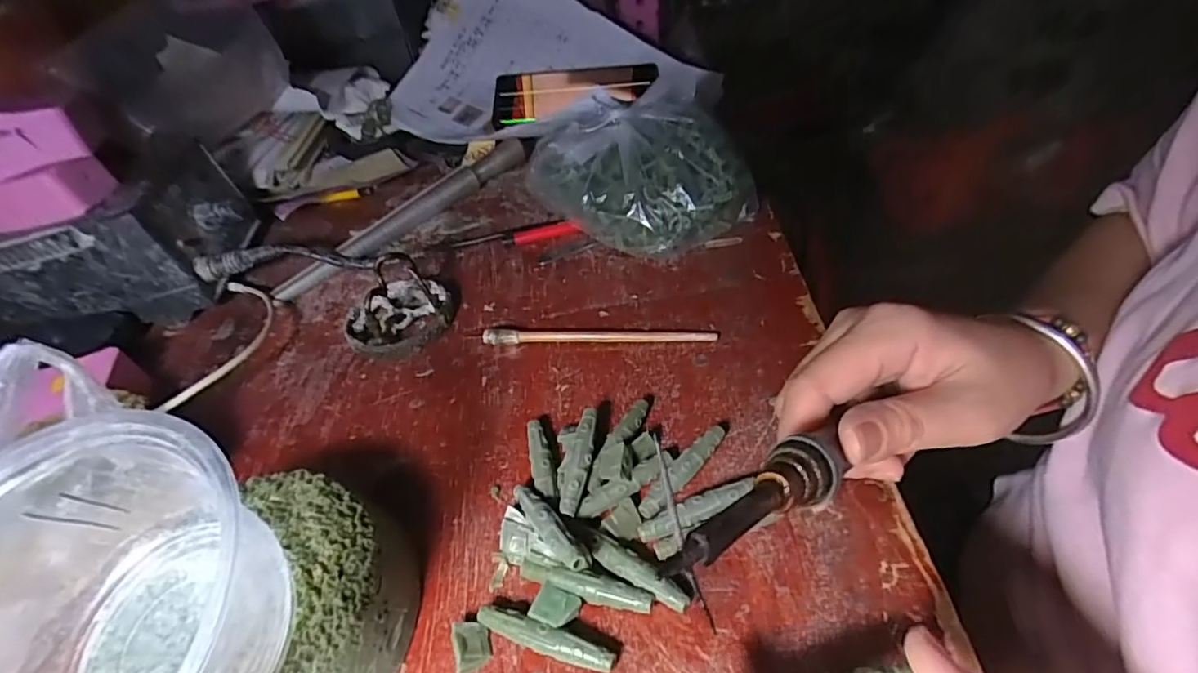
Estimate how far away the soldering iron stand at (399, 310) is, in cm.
35.0
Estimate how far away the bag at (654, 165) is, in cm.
40.2
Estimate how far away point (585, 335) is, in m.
0.33
